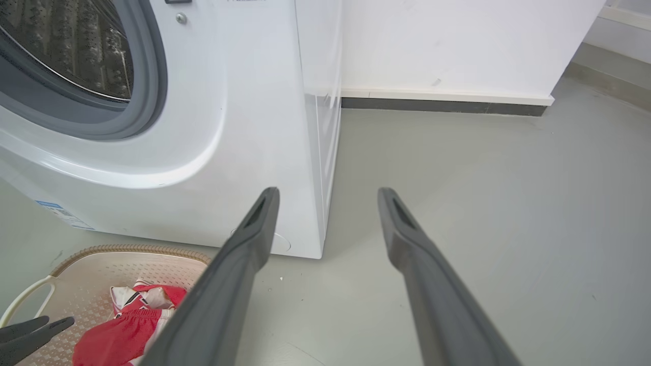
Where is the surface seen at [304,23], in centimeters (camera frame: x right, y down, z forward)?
(-1.5, -13.2, 21.1)

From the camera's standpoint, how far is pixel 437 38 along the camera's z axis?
2.283 ft

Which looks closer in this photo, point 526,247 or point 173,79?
point 173,79

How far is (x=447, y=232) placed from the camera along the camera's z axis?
0.564 meters

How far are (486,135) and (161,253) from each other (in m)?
0.888

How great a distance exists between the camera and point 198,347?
54 mm

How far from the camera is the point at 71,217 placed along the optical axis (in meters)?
0.524

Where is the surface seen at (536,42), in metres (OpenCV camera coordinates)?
(0.590, -0.378, 0.664)

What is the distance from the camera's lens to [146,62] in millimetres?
240

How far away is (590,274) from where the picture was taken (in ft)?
1.576

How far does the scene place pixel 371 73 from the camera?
0.799m

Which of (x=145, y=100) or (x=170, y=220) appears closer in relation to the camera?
(x=145, y=100)

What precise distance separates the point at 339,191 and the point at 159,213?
1.302 feet

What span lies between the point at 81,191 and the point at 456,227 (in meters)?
0.746

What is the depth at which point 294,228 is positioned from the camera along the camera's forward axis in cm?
41.7

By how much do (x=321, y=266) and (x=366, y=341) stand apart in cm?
15.9

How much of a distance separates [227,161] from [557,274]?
2.149 ft

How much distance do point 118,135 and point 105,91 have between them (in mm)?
136

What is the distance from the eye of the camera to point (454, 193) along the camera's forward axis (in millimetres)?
632

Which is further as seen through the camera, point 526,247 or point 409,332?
point 526,247

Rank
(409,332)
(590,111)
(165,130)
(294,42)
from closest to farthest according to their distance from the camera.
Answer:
(294,42), (165,130), (409,332), (590,111)

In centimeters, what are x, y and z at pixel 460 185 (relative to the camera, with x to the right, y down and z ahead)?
(35.7, 1.6, 64.8)

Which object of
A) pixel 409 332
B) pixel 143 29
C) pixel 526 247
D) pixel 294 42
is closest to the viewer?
pixel 294 42
